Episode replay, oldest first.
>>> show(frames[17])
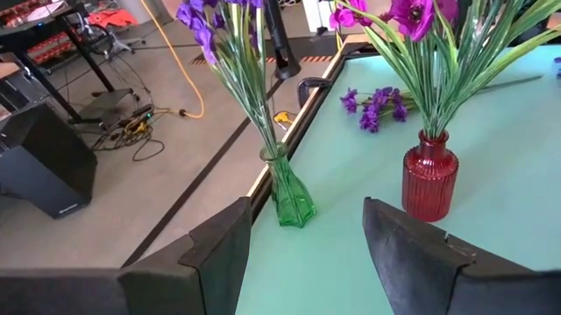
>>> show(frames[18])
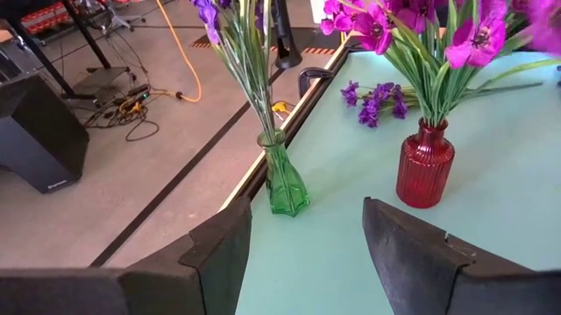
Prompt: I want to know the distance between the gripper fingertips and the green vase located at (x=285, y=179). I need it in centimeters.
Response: Something like 27.2 cm.

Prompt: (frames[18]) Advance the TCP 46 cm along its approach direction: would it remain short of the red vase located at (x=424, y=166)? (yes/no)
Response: no

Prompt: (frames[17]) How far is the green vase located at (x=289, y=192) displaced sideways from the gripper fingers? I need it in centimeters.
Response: Maybe 0.2 cm left.

